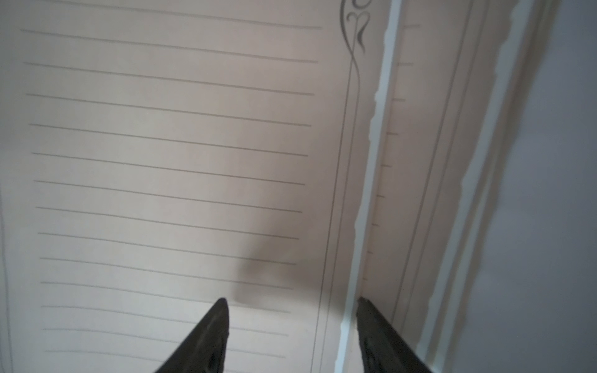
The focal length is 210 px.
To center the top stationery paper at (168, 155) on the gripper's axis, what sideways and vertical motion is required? 55 mm left, then 59 mm up.
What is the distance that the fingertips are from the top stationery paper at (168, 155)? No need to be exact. 84 mm.
